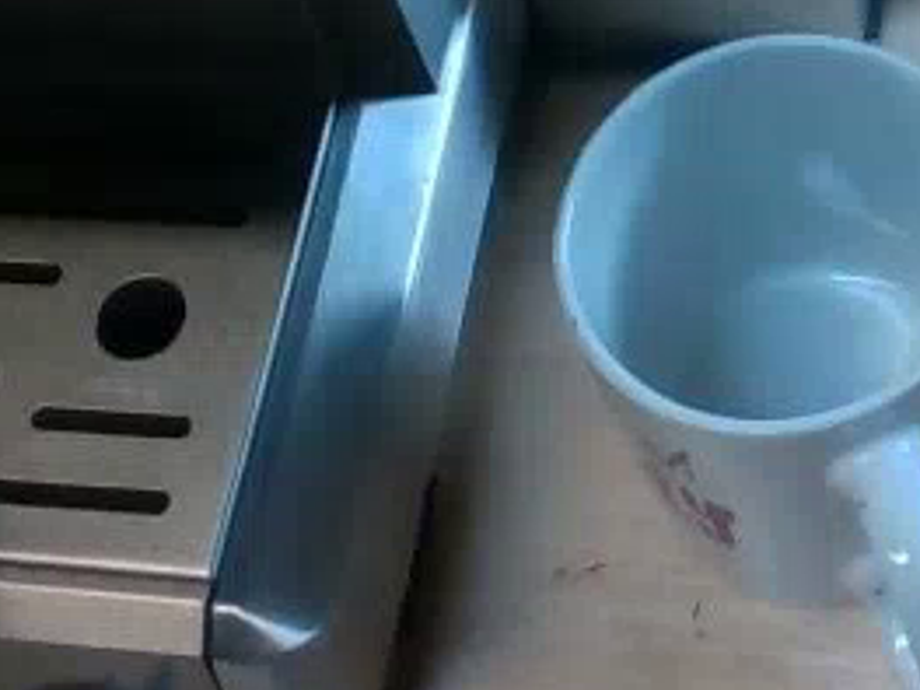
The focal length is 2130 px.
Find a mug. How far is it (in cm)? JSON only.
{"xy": [778, 264], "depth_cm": 45.6}
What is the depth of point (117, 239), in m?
0.443
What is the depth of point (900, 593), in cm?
35.9
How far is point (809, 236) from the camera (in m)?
0.448
